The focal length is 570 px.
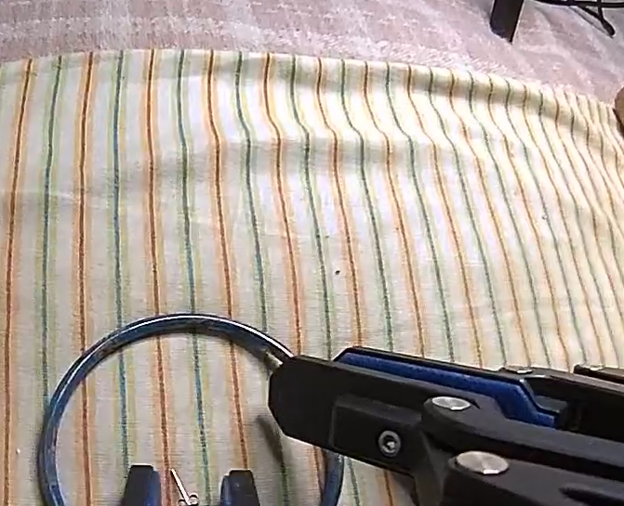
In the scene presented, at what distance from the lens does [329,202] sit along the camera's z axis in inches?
6.75

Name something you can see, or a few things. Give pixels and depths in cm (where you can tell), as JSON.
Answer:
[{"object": "pale checked cloth", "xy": [277, 16], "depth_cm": 21.7}, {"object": "thin blue bangle", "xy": [91, 373]}]

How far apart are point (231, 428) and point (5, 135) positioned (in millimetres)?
104

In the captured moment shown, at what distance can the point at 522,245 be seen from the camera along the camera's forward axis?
0.192 meters

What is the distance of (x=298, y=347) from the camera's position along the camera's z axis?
14.6 cm

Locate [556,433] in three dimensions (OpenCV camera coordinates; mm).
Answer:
(40, 27, 83)

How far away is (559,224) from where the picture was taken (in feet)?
0.675

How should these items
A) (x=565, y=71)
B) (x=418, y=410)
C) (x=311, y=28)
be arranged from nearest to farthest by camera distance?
(x=418, y=410)
(x=311, y=28)
(x=565, y=71)

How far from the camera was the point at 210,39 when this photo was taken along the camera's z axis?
195 millimetres

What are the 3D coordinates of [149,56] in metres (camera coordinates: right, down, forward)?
(-0.050, -0.066, 0.176)

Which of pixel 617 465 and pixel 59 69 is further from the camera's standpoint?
pixel 59 69

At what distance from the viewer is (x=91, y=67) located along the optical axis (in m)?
0.167

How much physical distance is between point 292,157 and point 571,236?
0.113m

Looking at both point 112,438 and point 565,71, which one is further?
point 565,71

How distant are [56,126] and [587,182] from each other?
20.5 cm

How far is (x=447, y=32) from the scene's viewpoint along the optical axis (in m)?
0.252

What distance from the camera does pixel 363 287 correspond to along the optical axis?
0.161m

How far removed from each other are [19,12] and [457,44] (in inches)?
7.25
